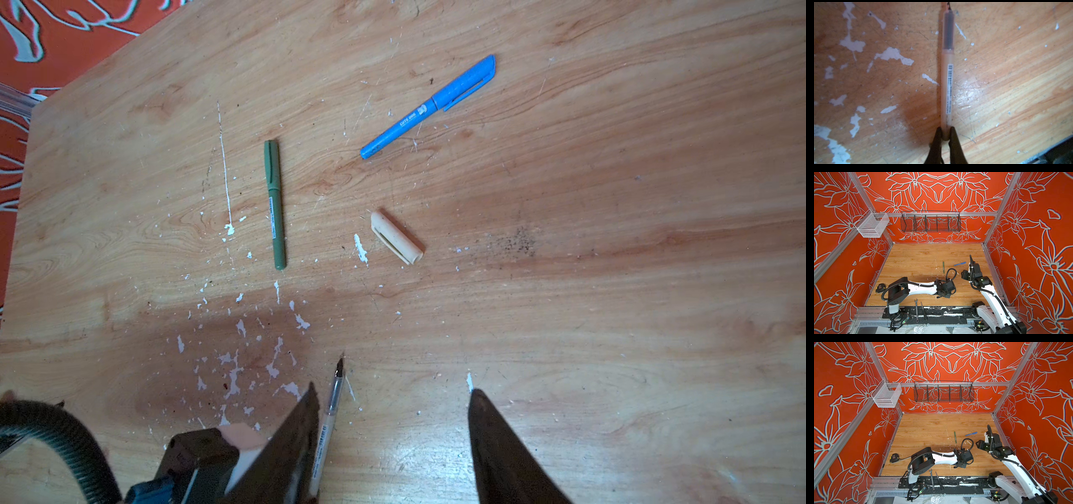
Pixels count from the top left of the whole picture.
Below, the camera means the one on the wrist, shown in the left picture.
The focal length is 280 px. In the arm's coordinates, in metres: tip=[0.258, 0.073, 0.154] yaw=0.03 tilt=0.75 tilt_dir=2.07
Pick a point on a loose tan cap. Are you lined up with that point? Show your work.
Loose tan cap: at (396, 237)
Going straight down, the gripper lands at: (459, 345)
Gap right in the picture ≈ -0.048 m
Gap up in the picture ≈ 0.082 m
Picture right, in the arm's axes = (cos(yaw), sin(yaw)) = (cos(0.03), sin(0.03)) = (1.000, 0.030)
Picture up, in the arm's axes = (-sin(yaw), cos(yaw)) = (-0.030, 1.000)
Move = gap right × picture right + gap up × picture up = -0.048 × (1.000, 0.030) + 0.082 × (-0.030, 1.000) = (-0.050, 0.081) m
Target = tip + move = (0.258, 0.073) + (-0.050, 0.081) = (0.208, 0.154) m
Distance to move = √((-0.050)² + 0.081²) = 0.095 m
Lined up (within 0.02 m)? 0.095 ≥ 0.02, so no
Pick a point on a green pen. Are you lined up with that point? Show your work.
Green pen: at (274, 205)
Going straight down, the gripper lands at: (459, 345)
Gap right in the picture ≈ -0.185 m
Gap up in the picture ≈ 0.127 m
Picture right, in the arm's axes = (cos(yaw), sin(yaw)) = (cos(0.03), sin(0.03)) = (1.000, 0.030)
Picture up, in the arm's axes = (-sin(yaw), cos(yaw)) = (-0.030, 1.000)
Move = gap right × picture right + gap up × picture up = -0.185 × (1.000, 0.030) + 0.127 × (-0.030, 1.000) = (-0.189, 0.121) m
Target = tip + move = (0.258, 0.073) + (-0.189, 0.121) = (0.069, 0.194) m
Distance to move = √((-0.189)² + 0.121²) = 0.224 m
Lined up (within 0.02 m)? 0.224 ≥ 0.02, so no
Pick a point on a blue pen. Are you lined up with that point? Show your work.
Blue pen: at (430, 104)
Going straight down, the gripper lands at: (459, 345)
Gap right in the picture ≈ -0.014 m
Gap up in the picture ≈ 0.193 m
Picture right, in the arm's axes = (cos(yaw), sin(yaw)) = (cos(0.03), sin(0.03)) = (1.000, 0.030)
Picture up, in the arm's axes = (-sin(yaw), cos(yaw)) = (-0.030, 1.000)
Move = gap right × picture right + gap up × picture up = -0.014 × (1.000, 0.030) + 0.193 × (-0.030, 1.000) = (-0.020, 0.193) m
Target = tip + move = (0.258, 0.073) + (-0.020, 0.193) = (0.238, 0.266) m
Distance to move = √((-0.020)² + 0.193²) = 0.194 m
Lined up (within 0.02 m)? 0.194 ≥ 0.02, so no
